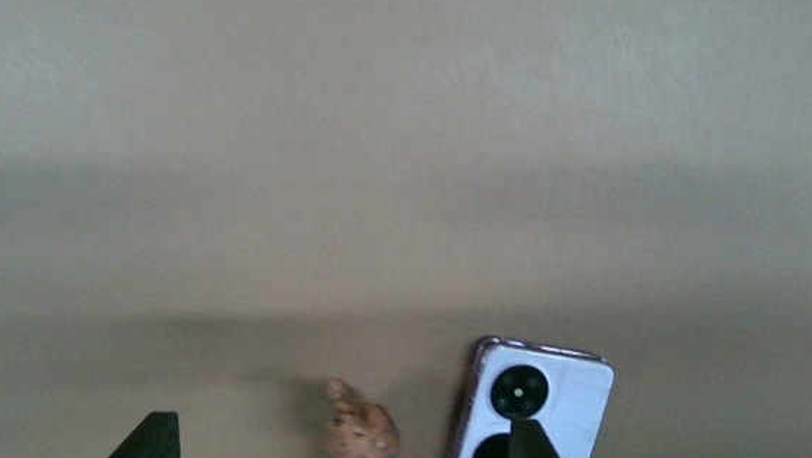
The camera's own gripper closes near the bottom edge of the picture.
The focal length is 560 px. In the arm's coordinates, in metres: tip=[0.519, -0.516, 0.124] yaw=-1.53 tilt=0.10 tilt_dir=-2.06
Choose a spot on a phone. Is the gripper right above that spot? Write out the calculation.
Phone: at (557, 386)
Going straight down, the gripper lands at: (339, 323)
Offset right in the picture ≈ 0.115 m
Offset up in the picture ≈ -0.035 m
Picture right, in the arm's axes = (cos(yaw), sin(yaw)) = (cos(-1.53), sin(-1.53)) = (0.041, -0.999)
Picture up, in the arm's axes = (-sin(yaw), cos(yaw)) = (0.999, 0.041)
Move = offset right * picture right + offset up * picture up = 0.115 * (0.041, -0.999) + (-0.035) * (0.999, 0.041) = (-0.030, -0.116) m
Target = tip + move = (0.519, -0.516) + (-0.030, -0.116) = (0.489, -0.632) m
Length of the move = sqrt((-0.030)^2 + (-0.116)^2) = 0.120 m
Lined up (within 0.02 m)? 0.120 >= 0.02, so no
